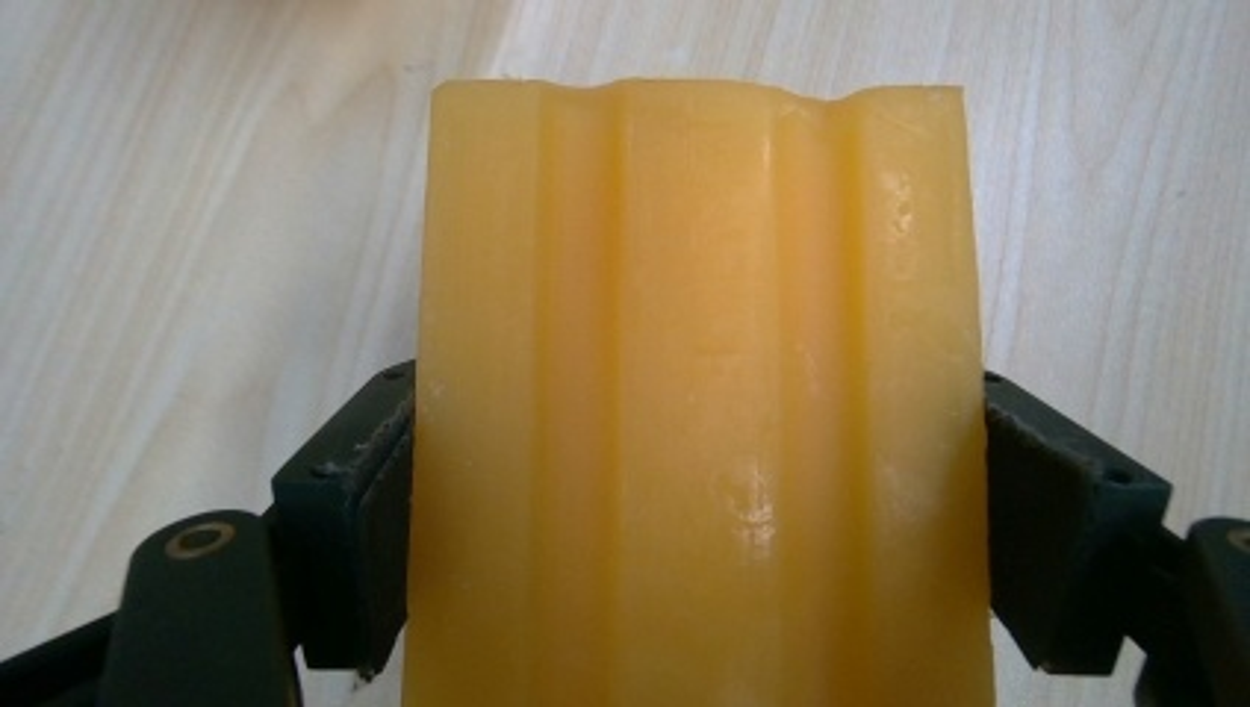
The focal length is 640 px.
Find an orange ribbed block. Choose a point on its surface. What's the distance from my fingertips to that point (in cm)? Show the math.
Where the fingertips would meet: pixel (679, 396), depth: about 11.4 cm
Orange ribbed block: pixel (700, 540), depth: about 7.1 cm
Forward = object depth - fingertip depth = 7.1 - 11.4 = -4.3 cm
Right of the fingertips: about -0.1 cm
Down from the fingertips: about 1.3 cm
Straight-line distance = sqrt(forward^2 + right^2 + down^2) = sqrt((-4.3)^2 + (-0.1)^2 + 1.3^2) = 4.5 cm
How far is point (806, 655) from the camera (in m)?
0.071
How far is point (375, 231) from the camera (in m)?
0.149
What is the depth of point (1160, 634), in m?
0.064
